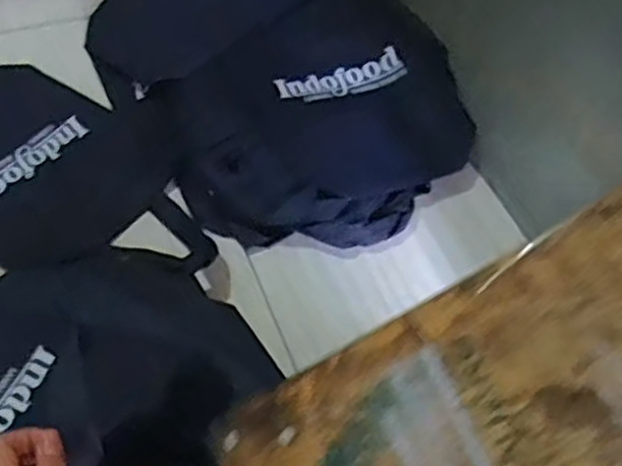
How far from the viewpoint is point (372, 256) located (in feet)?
3.46

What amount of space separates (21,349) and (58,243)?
0.796 feet

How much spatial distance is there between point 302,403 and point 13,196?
2.222ft

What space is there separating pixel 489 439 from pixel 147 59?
0.92 meters

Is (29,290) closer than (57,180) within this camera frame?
Yes

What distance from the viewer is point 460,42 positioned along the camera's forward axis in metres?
1.14

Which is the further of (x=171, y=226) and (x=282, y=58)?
(x=282, y=58)

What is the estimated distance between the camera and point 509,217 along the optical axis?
1.10 meters

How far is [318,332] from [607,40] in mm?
497

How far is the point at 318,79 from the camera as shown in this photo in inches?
44.67

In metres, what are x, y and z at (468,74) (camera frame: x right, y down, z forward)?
(0.240, -0.242, 1.147)

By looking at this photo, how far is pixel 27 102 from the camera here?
1.15 meters

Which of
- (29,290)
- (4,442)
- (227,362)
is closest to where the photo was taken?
(4,442)

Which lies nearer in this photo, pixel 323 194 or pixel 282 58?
pixel 323 194

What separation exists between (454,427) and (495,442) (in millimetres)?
27

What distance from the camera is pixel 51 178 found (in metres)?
1.05

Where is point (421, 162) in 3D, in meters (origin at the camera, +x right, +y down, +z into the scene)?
(0.164, -0.105, 1.109)

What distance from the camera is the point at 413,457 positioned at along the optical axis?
0.46 meters

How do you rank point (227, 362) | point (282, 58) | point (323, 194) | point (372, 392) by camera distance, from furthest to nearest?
point (282, 58) → point (323, 194) → point (227, 362) → point (372, 392)

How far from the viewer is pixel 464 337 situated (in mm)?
492

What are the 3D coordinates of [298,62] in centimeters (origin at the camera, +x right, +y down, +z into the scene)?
(-2.0, -26.6, 114.5)

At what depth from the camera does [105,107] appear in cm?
113.7

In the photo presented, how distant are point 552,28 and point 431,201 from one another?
28.1cm
